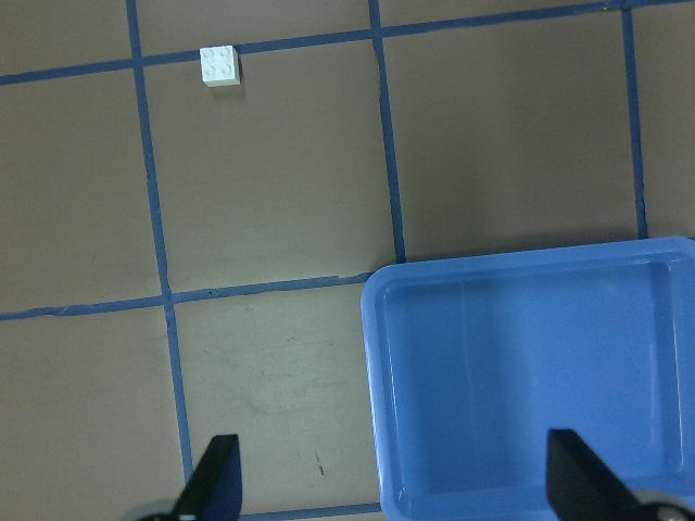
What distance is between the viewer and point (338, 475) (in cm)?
52.0

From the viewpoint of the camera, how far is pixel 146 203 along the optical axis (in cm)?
51.2

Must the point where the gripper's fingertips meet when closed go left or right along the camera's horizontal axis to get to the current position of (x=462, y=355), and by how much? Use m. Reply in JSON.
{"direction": "right", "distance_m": 0.100}

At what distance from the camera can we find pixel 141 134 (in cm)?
50.9

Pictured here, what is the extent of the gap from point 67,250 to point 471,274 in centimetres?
41.0

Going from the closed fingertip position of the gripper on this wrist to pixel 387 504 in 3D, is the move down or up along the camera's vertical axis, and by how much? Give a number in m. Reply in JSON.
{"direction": "down", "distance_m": 0.178}

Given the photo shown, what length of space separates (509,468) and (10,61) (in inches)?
25.80

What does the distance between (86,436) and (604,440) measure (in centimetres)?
53.4

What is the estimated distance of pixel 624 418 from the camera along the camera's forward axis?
507mm

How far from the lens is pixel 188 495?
0.113 m

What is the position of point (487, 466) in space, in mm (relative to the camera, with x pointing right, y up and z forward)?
(139, -208, 513)

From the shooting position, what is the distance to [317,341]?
0.514 m

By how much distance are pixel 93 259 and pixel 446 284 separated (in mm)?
361

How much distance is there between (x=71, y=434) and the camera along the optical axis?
527mm

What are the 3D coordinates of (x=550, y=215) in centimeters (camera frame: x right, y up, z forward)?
(19.8, 4.7, 50.1)

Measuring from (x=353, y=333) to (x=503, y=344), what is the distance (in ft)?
0.496

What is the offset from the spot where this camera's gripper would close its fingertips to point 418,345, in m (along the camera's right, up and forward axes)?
(0.057, -0.027, 0.349)

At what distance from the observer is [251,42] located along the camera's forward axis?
1.646 ft

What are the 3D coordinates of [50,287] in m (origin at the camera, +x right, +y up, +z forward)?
(-0.310, -0.025, 0.519)

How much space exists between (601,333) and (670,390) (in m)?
0.091

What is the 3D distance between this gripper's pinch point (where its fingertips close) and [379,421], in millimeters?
348

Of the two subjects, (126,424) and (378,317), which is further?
(126,424)

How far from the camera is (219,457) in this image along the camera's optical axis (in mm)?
130
